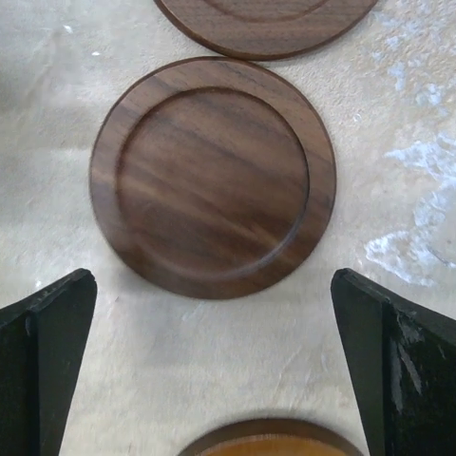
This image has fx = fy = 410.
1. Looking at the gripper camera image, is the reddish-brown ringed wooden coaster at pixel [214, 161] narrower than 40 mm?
No
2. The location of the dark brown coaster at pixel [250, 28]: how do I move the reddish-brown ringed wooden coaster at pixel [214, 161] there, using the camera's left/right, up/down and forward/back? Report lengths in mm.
Right by 12 mm; up by 41 mm; back by 14 mm
